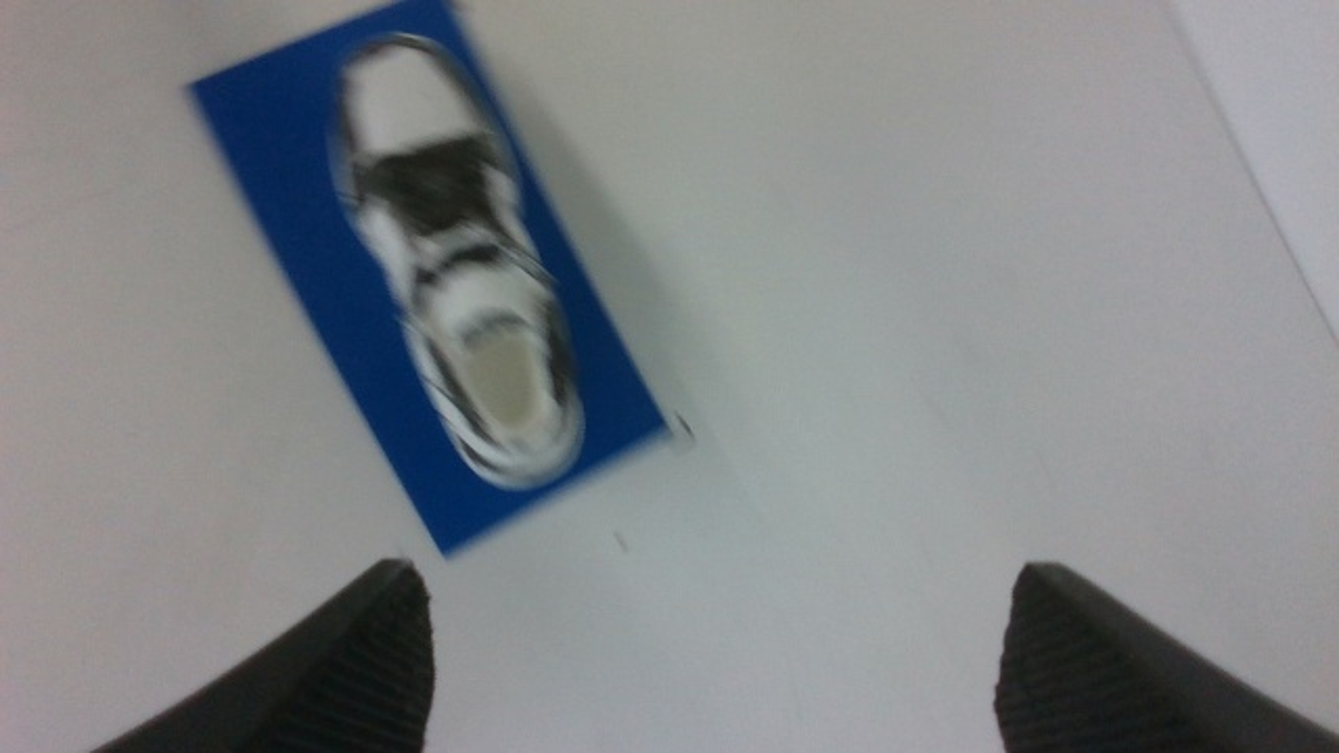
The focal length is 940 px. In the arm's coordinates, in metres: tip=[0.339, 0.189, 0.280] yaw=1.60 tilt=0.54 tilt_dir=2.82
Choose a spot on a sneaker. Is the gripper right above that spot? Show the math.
Sneaker: pixel (455, 314)
Where the gripper would land: (553, 552)
Gap right in the image ≈ -0.039 m
Gap up in the image ≈ 0.076 m
Image right, in the arm's axes = (cos(yaw), sin(yaw)) = (cos(1.60), sin(1.60)) = (-0.029, 1.000)
Image up, in the arm's axes = (-sin(yaw), cos(yaw)) = (-1.000, -0.029)
Move = gap right * image right + gap up * image up = -0.039 * (-0.029, 1.000) + 0.076 * (-1.000, -0.029) = (-0.075, -0.041) m
Target = tip + move = (0.339, 0.189) + (-0.075, -0.041) = (0.264, 0.148) m
Length of the move = sqrt((-0.075)^2 + (-0.041)^2) = 0.085 m
Lined up (within 0.02 m)? 0.085 >= 0.02, so no
